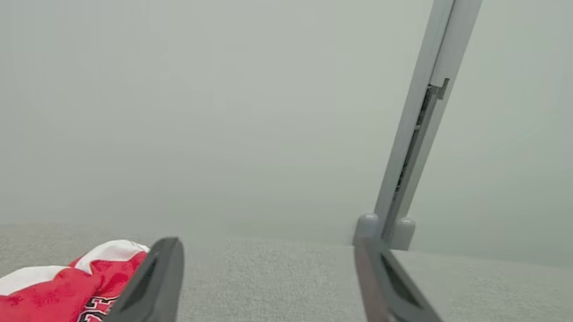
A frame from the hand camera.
The actual distance between point column 61, row 195 and point column 103, row 303 is close to 53.0 cm.
Straight-line distance, point column 104, row 59 to point column 425, row 175: 56.9 cm.
Comparing point column 425, row 175 with point column 360, row 17, the nearer to the camera is point column 360, row 17.
